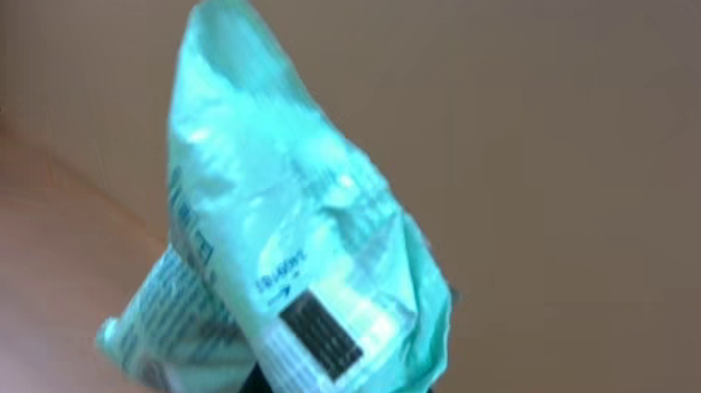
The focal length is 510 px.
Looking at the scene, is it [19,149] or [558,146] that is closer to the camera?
[558,146]

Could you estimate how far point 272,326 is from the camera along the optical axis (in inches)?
2.78

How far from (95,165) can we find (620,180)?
0.679 m

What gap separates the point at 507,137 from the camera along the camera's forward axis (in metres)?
0.440

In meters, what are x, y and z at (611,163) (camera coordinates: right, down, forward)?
(0.209, -0.026, 0.405)

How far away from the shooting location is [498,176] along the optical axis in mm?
451

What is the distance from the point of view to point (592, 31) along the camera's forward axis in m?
0.390

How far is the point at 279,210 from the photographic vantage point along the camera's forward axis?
7.6 centimetres

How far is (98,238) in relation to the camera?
2.139 ft

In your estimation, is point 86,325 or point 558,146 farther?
point 86,325

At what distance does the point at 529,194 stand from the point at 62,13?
0.675 meters

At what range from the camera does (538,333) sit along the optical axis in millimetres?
465

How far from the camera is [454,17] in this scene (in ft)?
1.437

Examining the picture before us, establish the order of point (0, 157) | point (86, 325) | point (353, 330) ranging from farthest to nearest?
point (0, 157) > point (86, 325) > point (353, 330)

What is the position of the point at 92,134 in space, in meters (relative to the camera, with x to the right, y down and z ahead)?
(-0.377, -0.091, 0.722)

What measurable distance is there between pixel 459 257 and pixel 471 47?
0.639 feet

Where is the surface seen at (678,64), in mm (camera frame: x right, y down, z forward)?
(242, -97, 368)

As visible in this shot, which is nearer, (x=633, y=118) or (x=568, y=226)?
(x=633, y=118)

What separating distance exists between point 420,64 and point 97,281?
0.439 m

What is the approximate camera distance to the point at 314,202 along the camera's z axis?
7.8 cm

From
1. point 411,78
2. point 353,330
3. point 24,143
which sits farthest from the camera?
point 24,143

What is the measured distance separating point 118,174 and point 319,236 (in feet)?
2.350

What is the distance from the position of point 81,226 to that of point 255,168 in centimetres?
67.8
